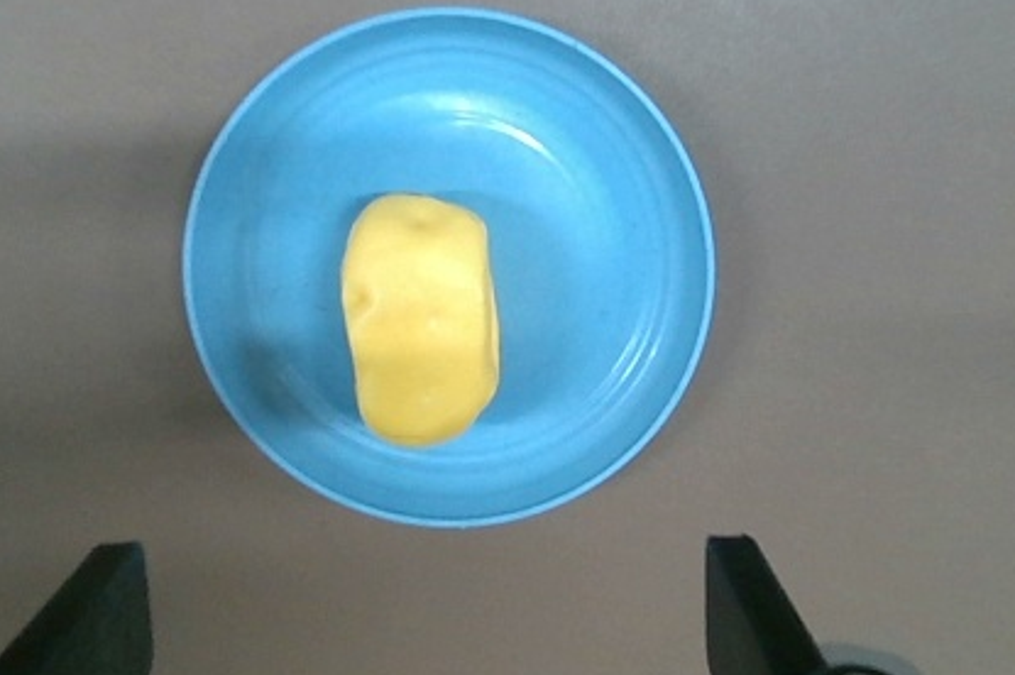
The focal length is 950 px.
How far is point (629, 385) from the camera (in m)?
0.37
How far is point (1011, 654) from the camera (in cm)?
39.7
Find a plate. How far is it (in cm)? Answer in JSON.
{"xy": [632, 236], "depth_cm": 36.2}
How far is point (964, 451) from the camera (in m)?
0.38
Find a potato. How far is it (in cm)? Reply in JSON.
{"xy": [421, 314], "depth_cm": 32.6}
